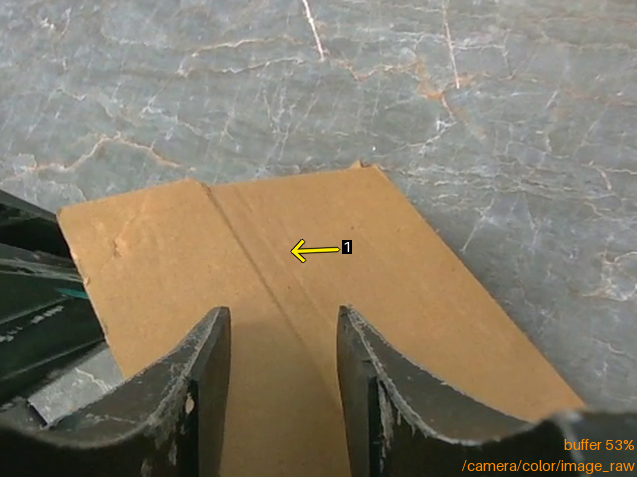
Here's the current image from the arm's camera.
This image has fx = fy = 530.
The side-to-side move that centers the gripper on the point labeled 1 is 0.004m right.
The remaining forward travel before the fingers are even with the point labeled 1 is 0.040m.
